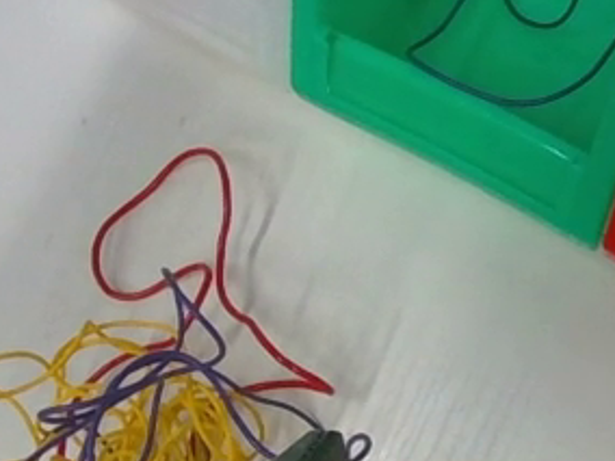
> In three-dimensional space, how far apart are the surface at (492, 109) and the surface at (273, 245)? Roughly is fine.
It comes to 4 inches.
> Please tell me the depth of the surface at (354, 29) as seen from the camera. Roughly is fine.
About 13 inches.
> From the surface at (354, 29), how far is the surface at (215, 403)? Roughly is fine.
Around 5 inches.
